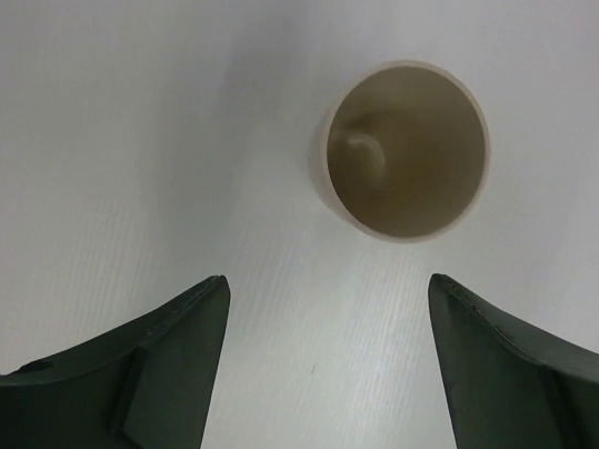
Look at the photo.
Q: So how far is the surface at (500, 167) from the surface at (202, 329)?
A: 26.0 cm
Q: Order the surface at (202, 329) and the surface at (560, 189) by distance to the camera: which is closest?
A: the surface at (202, 329)
Q: Using depth, how far is the surface at (318, 375) from the surface at (560, 189)?
A: 22.4 cm
Q: Please tell me the depth of the surface at (99, 401) as seen from the camera.
A: 7.0 cm
